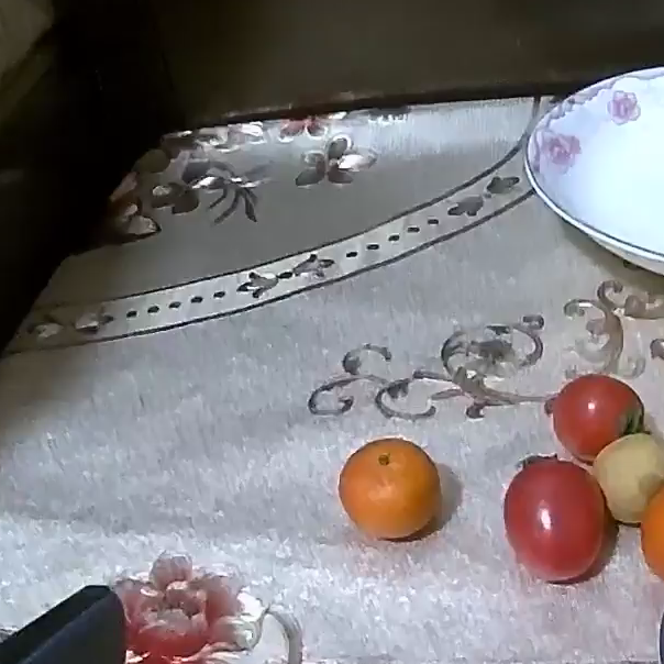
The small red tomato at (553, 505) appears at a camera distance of 9 inches.
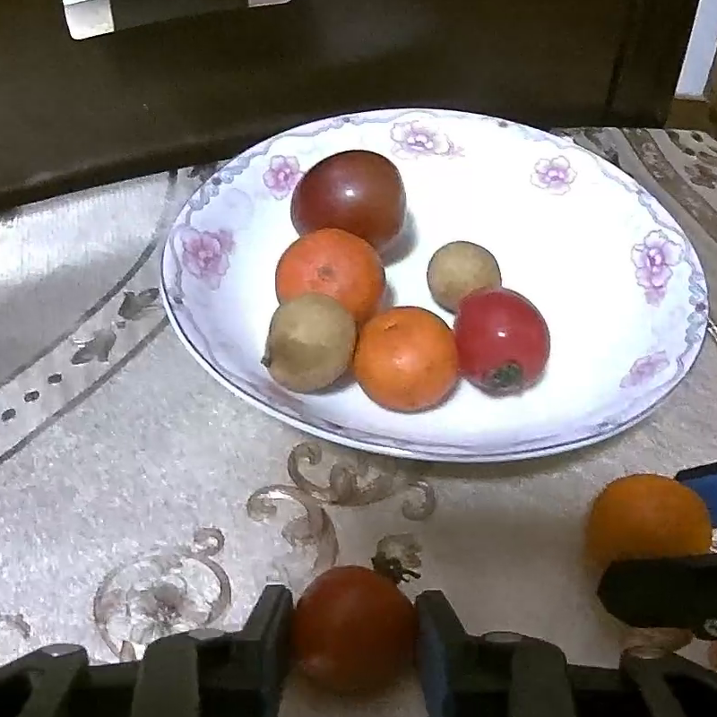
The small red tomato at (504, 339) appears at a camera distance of 7 inches.
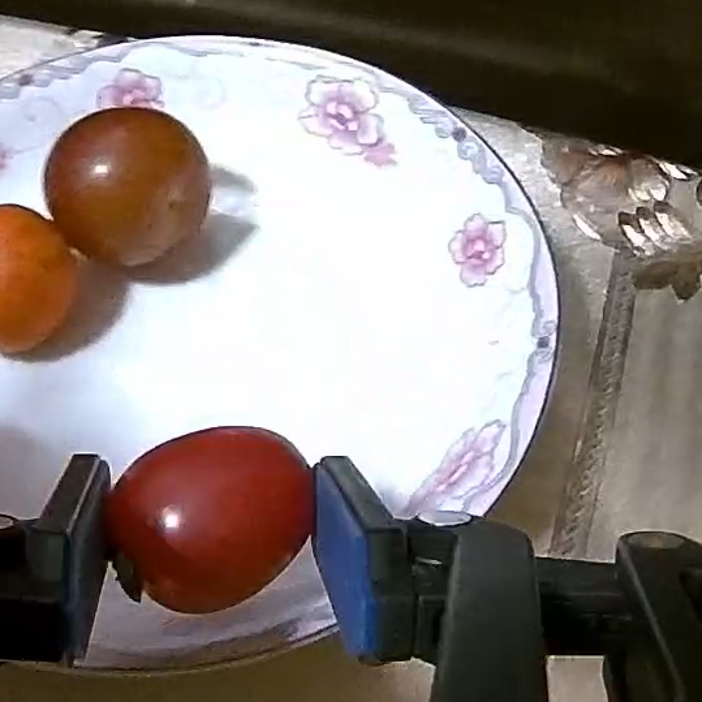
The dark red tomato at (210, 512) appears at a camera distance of 5 inches.
